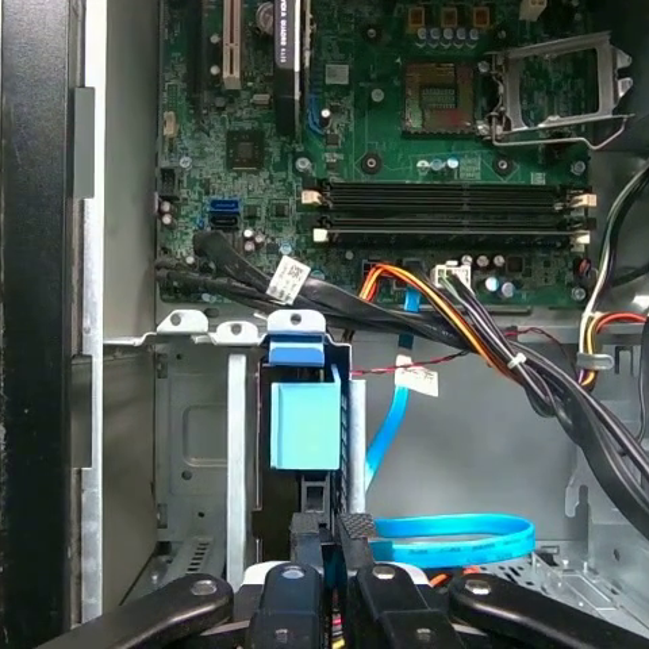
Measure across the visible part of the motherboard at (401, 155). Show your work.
Actual size ≈ 24.3 cm
Endpoints: (158, 155), (587, 155)
Size in the image = 587 - 158 = 429 px
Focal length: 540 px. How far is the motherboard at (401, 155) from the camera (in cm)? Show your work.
Distance from the camera = focal length · actual size / size in the image = 540 · 24.3 / 429 = 30.6 cm
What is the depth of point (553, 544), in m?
0.318
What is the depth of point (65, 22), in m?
0.145
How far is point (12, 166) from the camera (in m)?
0.145
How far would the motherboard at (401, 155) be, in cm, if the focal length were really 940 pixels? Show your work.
Distance from the camera = focal length · actual size / size in the image = 940 · 24.3 / 429 = 53.2 cm
